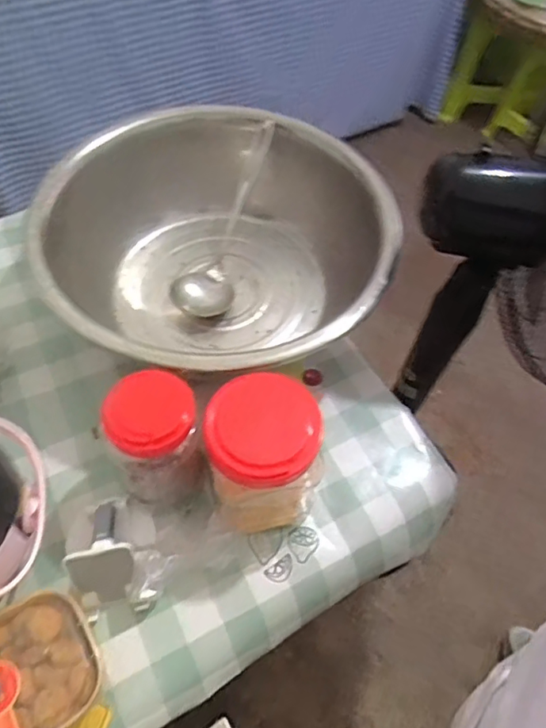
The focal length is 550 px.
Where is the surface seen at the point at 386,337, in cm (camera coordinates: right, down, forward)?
(33.8, -8.0, 162.3)

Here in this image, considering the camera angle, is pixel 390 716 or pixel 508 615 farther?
pixel 508 615

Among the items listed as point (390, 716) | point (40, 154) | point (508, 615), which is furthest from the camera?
point (40, 154)

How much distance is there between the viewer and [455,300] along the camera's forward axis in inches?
28.25

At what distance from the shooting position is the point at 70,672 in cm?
51.3

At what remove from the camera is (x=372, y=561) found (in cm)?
63.6

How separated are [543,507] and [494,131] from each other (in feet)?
4.630

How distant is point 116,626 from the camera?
1.871ft

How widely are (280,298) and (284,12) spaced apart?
67.00 inches

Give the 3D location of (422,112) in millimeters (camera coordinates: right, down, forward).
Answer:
(629, -1056, 2242)

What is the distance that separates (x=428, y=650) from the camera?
46.92 inches

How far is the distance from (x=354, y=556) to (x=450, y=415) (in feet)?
3.101

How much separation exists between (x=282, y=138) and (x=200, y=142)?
125mm

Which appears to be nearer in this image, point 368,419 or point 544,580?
point 368,419

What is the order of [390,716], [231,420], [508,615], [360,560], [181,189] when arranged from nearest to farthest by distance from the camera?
[231,420] < [360,560] < [181,189] < [390,716] < [508,615]

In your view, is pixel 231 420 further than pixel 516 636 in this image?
No

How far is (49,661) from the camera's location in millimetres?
508

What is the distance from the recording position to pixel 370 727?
3.641 feet

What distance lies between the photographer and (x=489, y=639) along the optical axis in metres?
1.219

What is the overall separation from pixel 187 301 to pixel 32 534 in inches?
13.68

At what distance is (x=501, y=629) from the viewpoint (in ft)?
4.031

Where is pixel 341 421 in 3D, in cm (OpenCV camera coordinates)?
(8.7, 7.3, 70.0)

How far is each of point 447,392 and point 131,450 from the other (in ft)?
3.851
